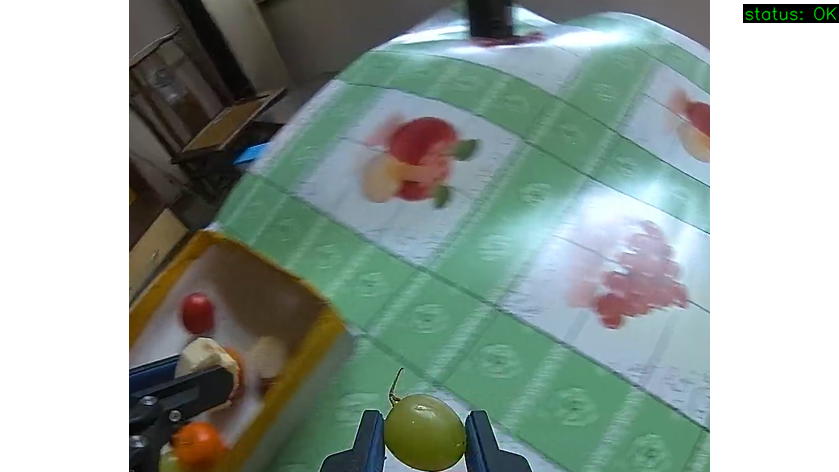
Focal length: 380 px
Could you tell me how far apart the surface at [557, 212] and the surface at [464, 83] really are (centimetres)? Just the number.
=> 15
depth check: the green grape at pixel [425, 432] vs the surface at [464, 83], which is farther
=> surface at [464, 83]
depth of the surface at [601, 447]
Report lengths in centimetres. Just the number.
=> 15
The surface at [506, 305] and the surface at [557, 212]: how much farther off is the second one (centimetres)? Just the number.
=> 4
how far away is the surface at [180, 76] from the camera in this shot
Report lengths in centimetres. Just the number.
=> 137
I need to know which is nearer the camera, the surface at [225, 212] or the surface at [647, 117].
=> surface at [647, 117]
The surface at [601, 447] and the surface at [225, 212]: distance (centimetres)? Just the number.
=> 37
